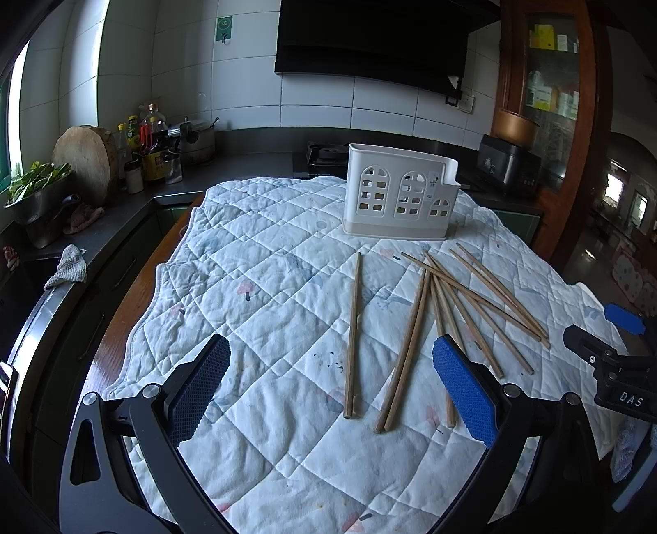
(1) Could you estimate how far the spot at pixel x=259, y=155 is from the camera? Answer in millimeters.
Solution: 992 mm
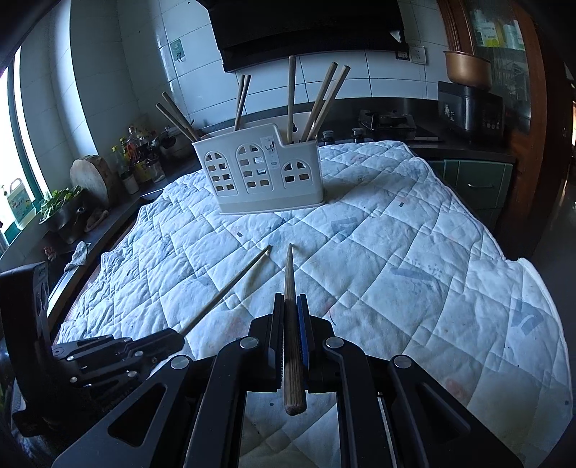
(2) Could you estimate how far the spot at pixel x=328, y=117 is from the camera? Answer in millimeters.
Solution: 960 mm
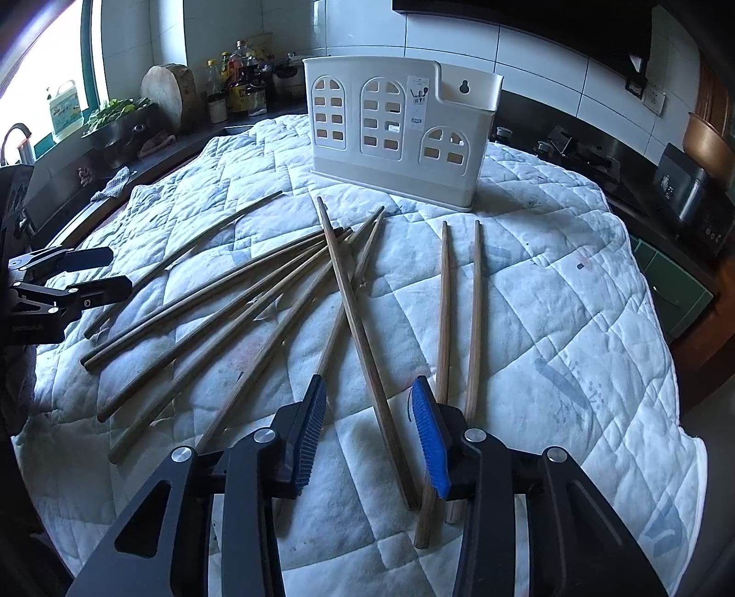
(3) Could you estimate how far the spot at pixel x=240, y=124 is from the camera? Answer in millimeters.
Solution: 631 mm
